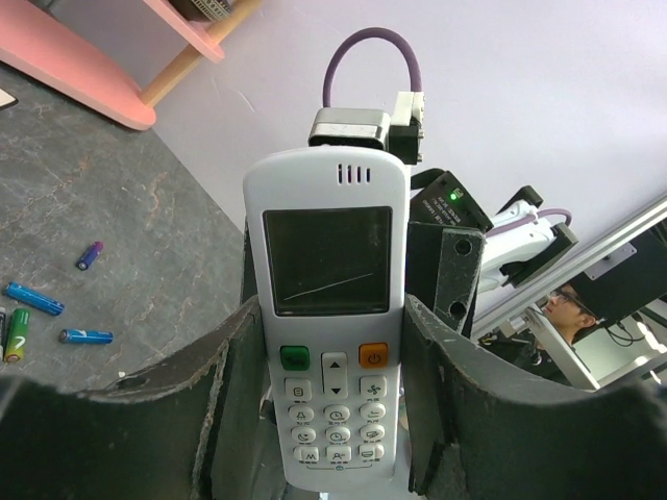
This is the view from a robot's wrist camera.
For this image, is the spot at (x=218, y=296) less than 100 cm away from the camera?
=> Yes
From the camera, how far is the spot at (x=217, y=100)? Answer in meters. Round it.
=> 0.77 m
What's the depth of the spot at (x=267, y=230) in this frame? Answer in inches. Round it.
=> 5 in
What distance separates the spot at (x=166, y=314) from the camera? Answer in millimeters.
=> 462 mm
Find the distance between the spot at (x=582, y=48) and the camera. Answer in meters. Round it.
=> 0.73 m
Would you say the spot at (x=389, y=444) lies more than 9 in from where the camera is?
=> No
